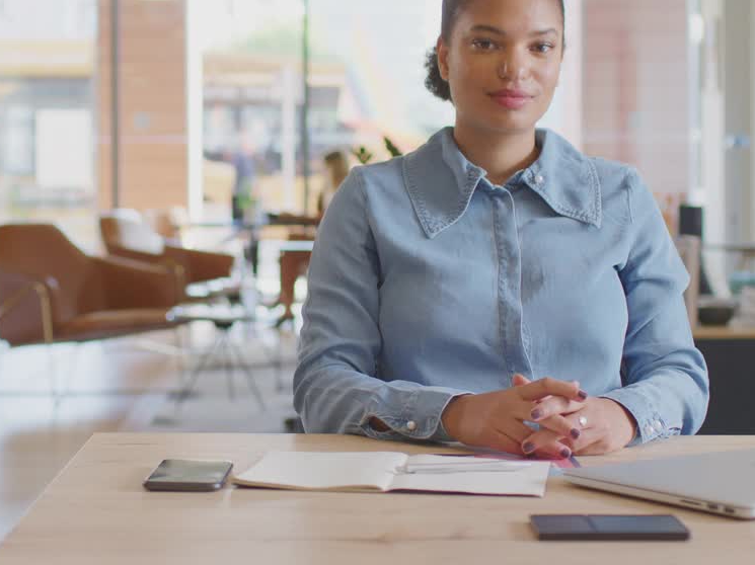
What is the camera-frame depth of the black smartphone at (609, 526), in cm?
114.5
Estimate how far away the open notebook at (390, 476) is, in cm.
136.7
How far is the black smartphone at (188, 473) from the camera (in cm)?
134.3
